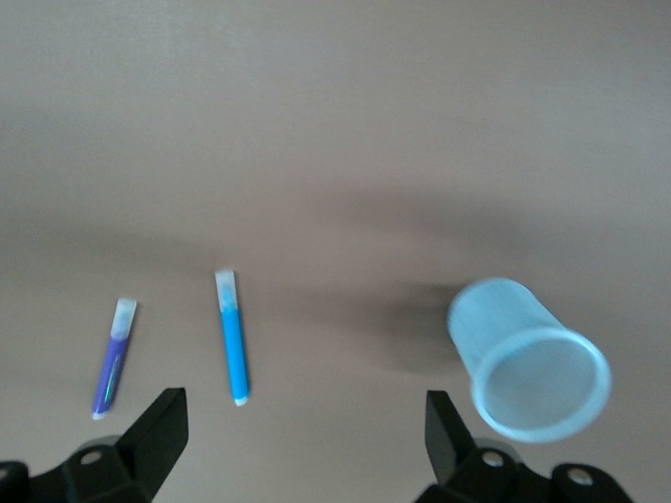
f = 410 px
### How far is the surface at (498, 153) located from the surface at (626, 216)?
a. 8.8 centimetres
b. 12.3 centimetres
b. 12.3 centimetres

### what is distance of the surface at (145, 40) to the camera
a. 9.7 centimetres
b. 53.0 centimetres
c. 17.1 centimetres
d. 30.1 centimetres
d. 30.1 centimetres

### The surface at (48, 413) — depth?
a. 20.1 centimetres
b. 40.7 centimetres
b. 40.7 centimetres

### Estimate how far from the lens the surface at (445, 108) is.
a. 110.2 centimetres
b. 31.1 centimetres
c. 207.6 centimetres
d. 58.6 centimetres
b. 31.1 centimetres

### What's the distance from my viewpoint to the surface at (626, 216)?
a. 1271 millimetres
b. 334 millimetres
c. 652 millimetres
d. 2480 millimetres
b. 334 millimetres

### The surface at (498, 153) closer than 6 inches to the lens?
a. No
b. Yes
a. No

